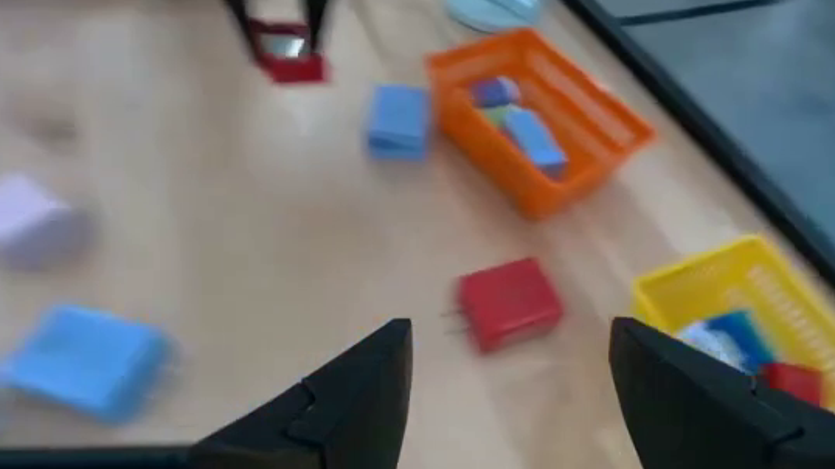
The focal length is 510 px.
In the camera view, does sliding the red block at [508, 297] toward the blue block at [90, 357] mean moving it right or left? Left
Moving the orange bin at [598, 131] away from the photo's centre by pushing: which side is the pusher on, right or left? Left
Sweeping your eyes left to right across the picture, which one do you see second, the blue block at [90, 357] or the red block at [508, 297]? The red block
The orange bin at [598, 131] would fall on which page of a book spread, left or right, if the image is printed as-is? Right
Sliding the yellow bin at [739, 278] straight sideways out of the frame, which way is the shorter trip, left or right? Right
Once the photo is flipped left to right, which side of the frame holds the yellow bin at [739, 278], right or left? Left
